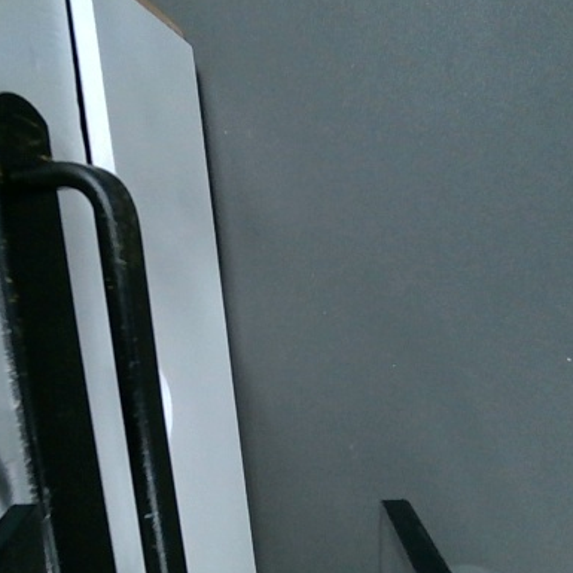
Q: With respect to the gripper, is the long black handle seen at [130, 405] located on the left or on the right?
A: Left.
